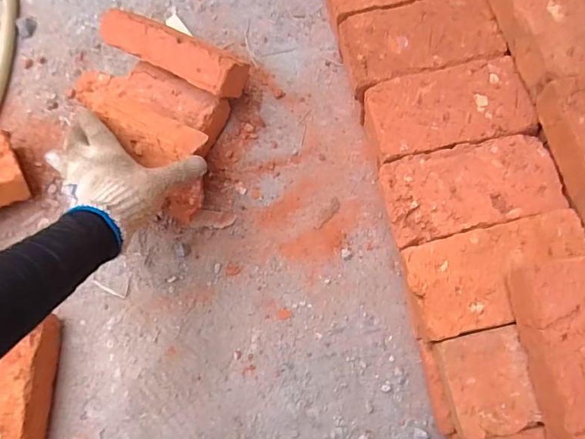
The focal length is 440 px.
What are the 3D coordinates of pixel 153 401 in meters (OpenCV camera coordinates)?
(-0.167, 0.223, 0.545)

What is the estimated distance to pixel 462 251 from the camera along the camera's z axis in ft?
1.482

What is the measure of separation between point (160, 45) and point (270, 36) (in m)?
0.186

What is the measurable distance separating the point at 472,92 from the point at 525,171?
0.385 ft

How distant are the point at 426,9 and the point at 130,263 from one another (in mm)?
513

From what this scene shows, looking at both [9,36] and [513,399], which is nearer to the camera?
[513,399]

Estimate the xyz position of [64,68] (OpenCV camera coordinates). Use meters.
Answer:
(-0.352, -0.235, 0.732)

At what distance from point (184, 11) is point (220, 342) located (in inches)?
20.92

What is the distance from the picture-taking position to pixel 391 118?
52.1 cm

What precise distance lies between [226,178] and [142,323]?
22.2 cm

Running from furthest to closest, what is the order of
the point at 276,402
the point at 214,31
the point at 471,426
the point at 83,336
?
the point at 214,31 → the point at 83,336 → the point at 276,402 → the point at 471,426

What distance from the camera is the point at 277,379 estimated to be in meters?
0.536

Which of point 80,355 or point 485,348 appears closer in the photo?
point 485,348

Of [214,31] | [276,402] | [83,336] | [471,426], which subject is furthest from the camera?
[214,31]

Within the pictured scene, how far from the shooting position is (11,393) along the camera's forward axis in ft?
1.701

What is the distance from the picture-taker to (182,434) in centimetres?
52.9

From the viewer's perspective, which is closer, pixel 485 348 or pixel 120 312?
pixel 485 348

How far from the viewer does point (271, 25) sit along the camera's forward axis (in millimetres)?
712

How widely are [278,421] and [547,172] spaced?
1.411 feet

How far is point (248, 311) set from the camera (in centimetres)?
56.6

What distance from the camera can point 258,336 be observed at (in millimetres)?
555

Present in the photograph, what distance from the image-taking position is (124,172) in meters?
0.473

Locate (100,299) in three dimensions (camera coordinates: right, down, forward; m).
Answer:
(-0.248, 0.106, 0.594)
